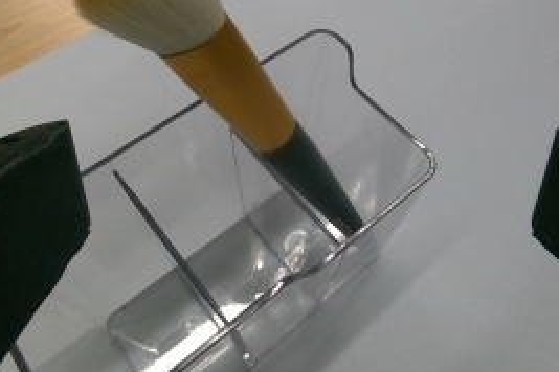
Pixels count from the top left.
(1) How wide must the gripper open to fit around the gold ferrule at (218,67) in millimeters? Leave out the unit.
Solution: 18
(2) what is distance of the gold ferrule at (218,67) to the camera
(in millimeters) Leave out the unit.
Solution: 117
